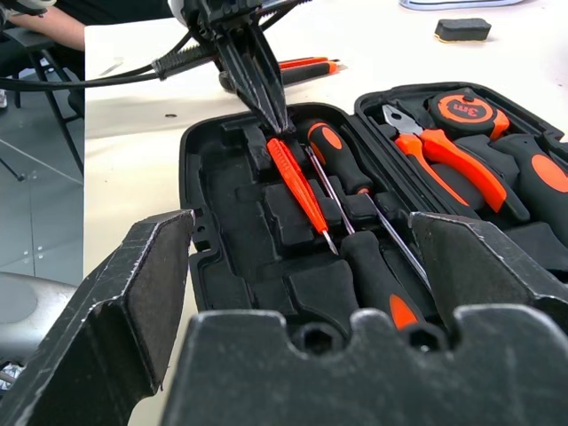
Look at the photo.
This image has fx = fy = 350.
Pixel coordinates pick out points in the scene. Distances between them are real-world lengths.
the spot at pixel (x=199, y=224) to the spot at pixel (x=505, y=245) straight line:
17.5 centimetres
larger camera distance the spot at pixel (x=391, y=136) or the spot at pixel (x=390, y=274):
The spot at pixel (x=391, y=136)
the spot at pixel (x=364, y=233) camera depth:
20.8 centimetres
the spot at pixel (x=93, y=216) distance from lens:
26.1 centimetres
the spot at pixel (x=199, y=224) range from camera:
21.5 centimetres
